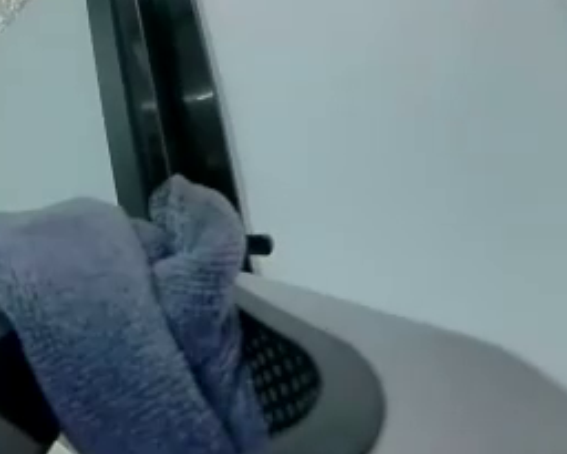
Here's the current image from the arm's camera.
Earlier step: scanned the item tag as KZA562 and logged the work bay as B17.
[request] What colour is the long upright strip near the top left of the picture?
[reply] Black
[request] Which of the cloth seen at (116, 337) or the spot at pixel (58, 100) is the shorter distance from the camera?
[reply] The cloth seen at (116, 337).
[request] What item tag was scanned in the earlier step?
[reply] The item tag scanned was KZA562.
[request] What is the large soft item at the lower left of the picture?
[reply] A bunched blue-grey cloth
[request] Work out how far the spot at pixel (34, 45) is from the camera's viewpoint. Measure in cm.
[reply] Roughly 63 cm.
[request] Please determine how far apart the cloth seen at (116, 337) and the spot at pixel (58, 100) are. Measure in cm.
[reply] Roughly 80 cm.
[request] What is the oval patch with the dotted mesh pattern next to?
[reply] It is next to the bunched blue fabric, just to its right.
